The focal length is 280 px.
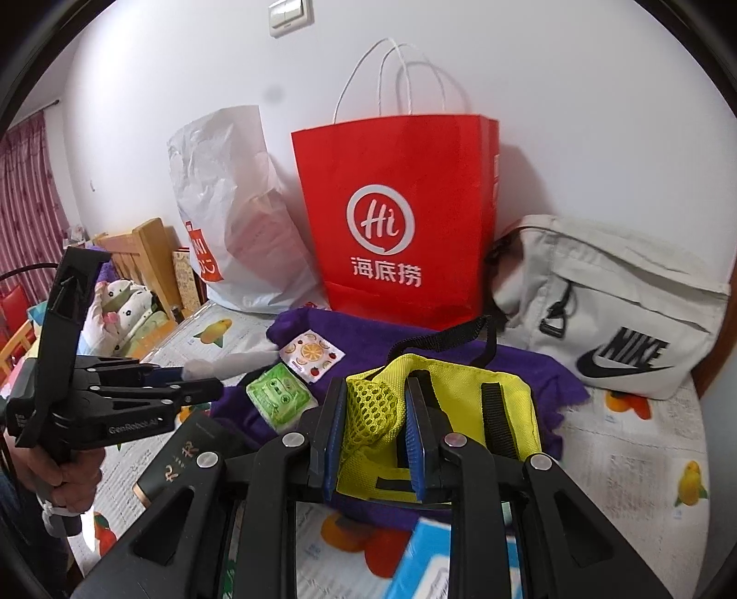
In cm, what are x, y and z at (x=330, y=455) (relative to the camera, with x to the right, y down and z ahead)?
(-1.2, 3.9, 7.0)

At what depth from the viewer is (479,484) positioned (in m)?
0.055

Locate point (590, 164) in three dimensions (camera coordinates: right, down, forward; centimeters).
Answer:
(28.4, -19.6, 25.2)

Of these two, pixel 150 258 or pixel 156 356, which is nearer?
pixel 156 356

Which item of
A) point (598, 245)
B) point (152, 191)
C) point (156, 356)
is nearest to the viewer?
point (598, 245)

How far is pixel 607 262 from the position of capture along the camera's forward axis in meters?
0.214

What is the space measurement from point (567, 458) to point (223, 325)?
1.720 ft

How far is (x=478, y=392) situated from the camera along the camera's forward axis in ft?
0.417

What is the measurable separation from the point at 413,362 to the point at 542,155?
0.342 meters

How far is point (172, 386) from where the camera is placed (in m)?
0.156

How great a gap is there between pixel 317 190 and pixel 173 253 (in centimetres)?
74.0

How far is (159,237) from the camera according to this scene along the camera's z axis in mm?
710

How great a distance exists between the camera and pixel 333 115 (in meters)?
0.363

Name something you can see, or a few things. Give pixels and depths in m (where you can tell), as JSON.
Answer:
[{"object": "red paper bag", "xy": [396, 221], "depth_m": 0.298}, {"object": "yellow mesh pouch", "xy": [371, 411]}]

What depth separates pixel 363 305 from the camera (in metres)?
0.402

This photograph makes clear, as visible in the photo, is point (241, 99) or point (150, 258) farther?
point (150, 258)

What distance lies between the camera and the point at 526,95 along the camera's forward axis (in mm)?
242

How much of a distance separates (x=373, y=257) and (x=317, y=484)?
303mm
